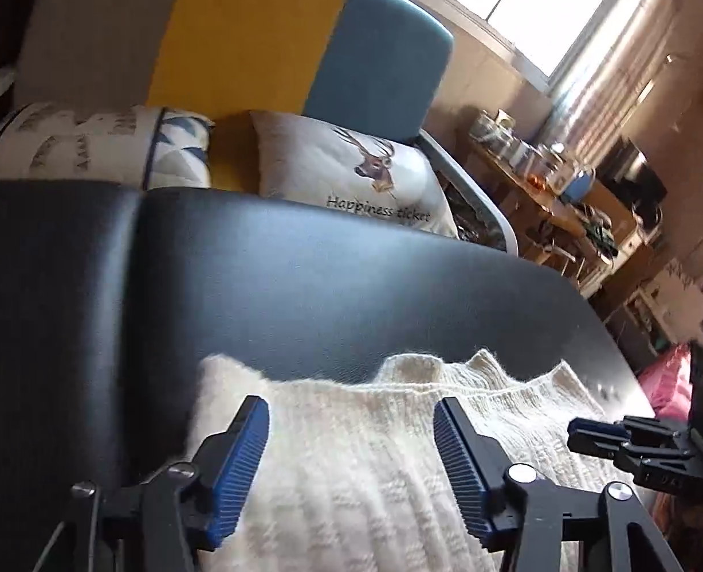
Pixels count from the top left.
The range from the camera to pixel 592,78 is 113 centimeters.
The range from the camera to pixel 643,255 is 202 centimeters.
The range from the camera to pixel 617,371 is 54 centimeters.
The range from the camera to pixel 438,210 is 86 centimeters.
The range from the camera to pixel 550,323 is 51 centimeters.
The range from the camera to pixel 524,201 is 109 centimeters.
Along the camera's viewing axis, pixel 387,291 is 37 centimeters out.
